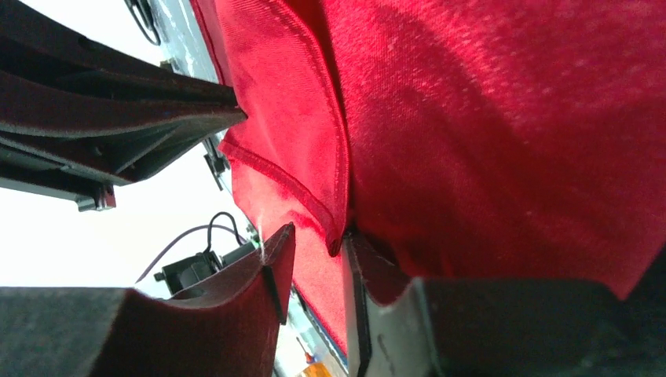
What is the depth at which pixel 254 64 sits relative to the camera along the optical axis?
13.9 centimetres

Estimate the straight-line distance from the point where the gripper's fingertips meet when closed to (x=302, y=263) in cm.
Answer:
5.8

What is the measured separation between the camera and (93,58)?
154mm

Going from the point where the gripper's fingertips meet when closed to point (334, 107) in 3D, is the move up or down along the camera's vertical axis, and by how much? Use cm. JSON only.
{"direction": "up", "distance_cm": 4.4}

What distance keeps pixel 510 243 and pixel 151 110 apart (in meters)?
0.166

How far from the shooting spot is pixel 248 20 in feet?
0.393

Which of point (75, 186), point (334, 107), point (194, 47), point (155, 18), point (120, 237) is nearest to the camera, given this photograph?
point (334, 107)

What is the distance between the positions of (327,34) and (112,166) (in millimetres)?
150

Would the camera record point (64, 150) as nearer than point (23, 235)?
Yes

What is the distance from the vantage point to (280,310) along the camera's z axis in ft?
0.360

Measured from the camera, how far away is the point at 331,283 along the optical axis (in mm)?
175

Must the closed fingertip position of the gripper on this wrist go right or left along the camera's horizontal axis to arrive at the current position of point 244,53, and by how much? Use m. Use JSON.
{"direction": "left", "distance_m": 0.029}

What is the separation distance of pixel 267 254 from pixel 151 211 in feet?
2.170

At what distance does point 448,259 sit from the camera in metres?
0.093

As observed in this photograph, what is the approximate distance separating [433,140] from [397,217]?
37mm

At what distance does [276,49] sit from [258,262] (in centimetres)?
7.2

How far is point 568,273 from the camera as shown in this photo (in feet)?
0.200

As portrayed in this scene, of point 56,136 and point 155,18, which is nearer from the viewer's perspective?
point 56,136

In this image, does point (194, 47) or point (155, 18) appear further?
point (155, 18)

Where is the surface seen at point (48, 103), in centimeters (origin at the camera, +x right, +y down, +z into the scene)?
(-11.1, -3.5, 13.1)

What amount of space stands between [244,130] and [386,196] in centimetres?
13.2

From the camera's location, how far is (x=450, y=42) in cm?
6.2

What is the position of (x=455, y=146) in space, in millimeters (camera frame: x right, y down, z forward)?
(26, -10, 72)

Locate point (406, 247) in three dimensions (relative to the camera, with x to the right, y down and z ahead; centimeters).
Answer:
(2.4, 1.8, 11.1)

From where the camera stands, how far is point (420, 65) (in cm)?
7.1

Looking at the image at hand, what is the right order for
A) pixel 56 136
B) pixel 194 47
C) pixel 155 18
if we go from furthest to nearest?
1. pixel 155 18
2. pixel 194 47
3. pixel 56 136

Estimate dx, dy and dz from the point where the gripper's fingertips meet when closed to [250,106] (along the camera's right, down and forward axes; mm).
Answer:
(-35, -62, 29)
